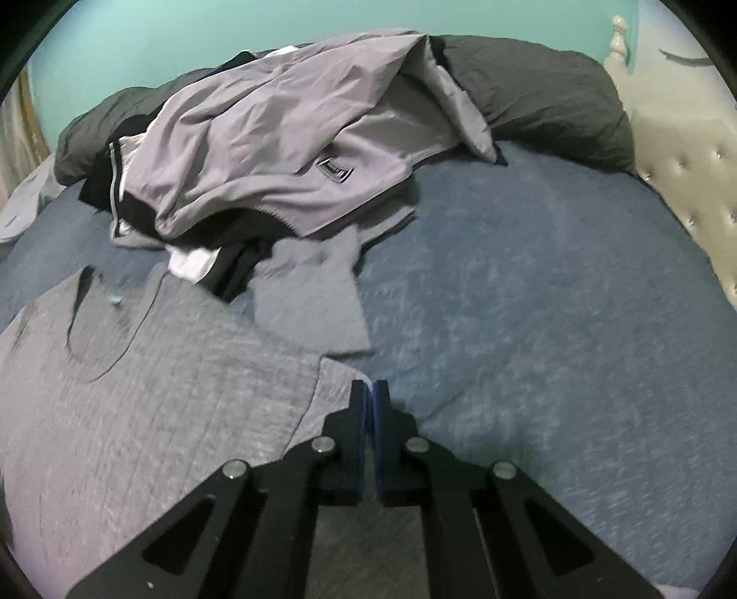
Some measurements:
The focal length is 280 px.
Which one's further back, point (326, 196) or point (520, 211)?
point (520, 211)
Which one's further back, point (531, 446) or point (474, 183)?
point (474, 183)
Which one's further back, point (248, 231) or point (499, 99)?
point (499, 99)
